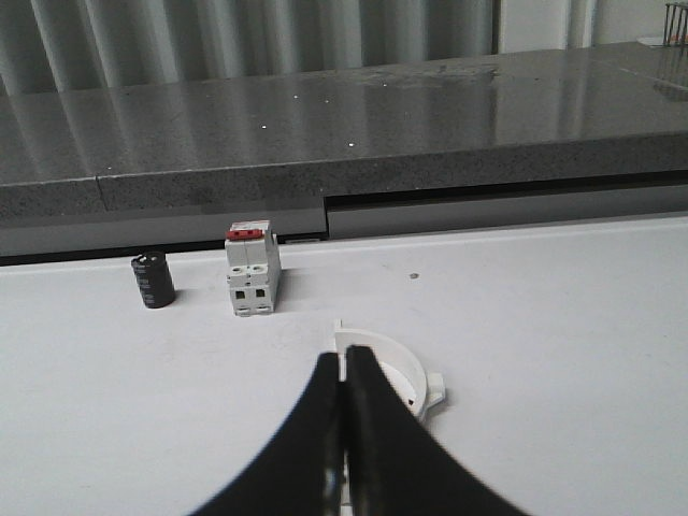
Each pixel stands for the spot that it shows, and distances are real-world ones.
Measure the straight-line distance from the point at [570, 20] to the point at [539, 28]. approx. 59 millimeters
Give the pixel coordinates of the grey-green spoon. I don't see any grey-green spoon in this image.
